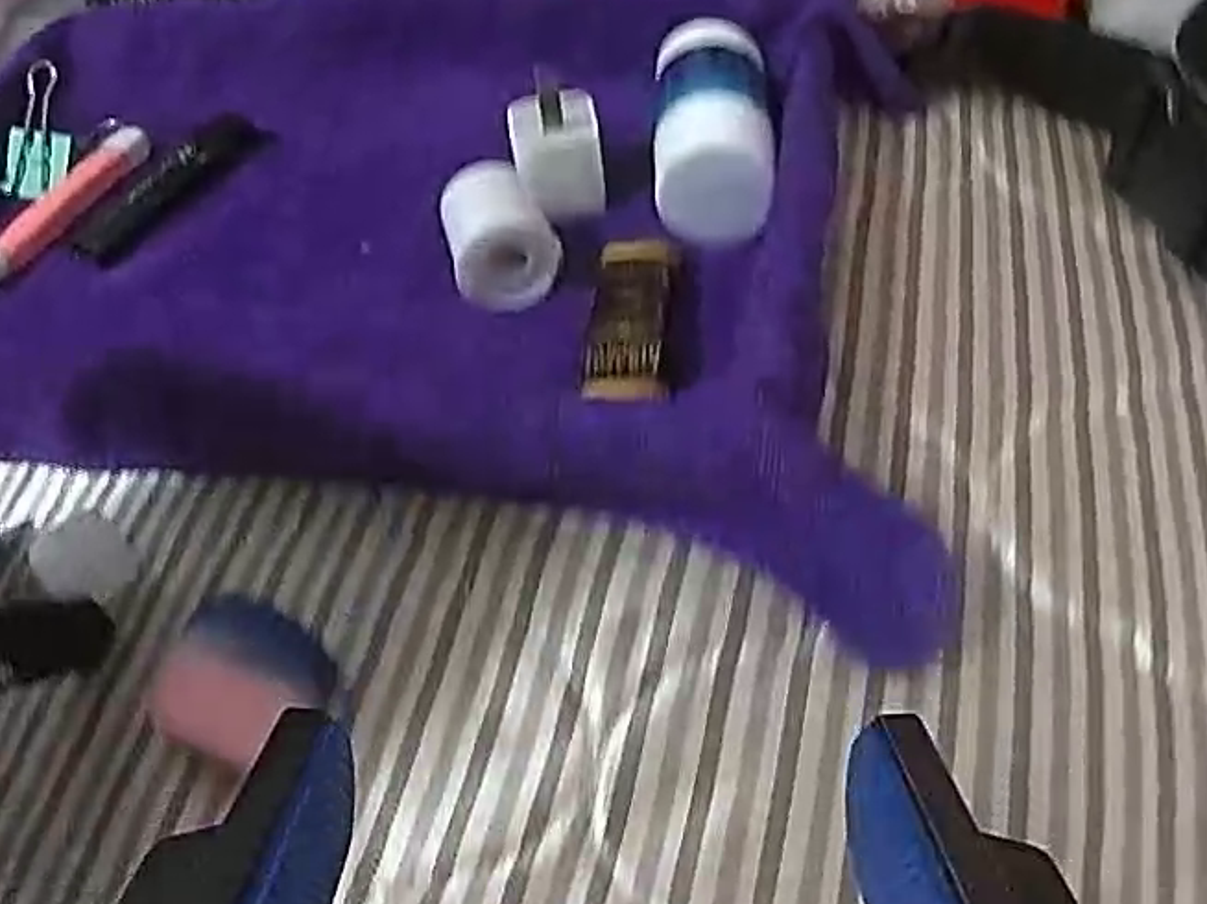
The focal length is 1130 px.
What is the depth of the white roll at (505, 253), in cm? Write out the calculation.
True size ≈ 4.4 cm
Opposite edges: (483, 162), (519, 309)
Size in the image = √((519 - 483)² + (309 - 162)²) = 151 px
Distance from the camera = focal length · true size / size in the image = 1130 · 4.4 / 151 = 32.9 cm
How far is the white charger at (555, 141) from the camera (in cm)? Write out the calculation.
True size ≈ 4.1 cm
Opposite edges: (545, 86), (569, 219)
Size in the image = √((569 - 545)² + (219 - 86)²) = 135 px
Distance from the camera = focal length · true size / size in the image = 1130 · 4.1 / 135 = 34.3 cm
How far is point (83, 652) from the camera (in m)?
0.249
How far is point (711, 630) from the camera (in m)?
0.246
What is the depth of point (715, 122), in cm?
31.0
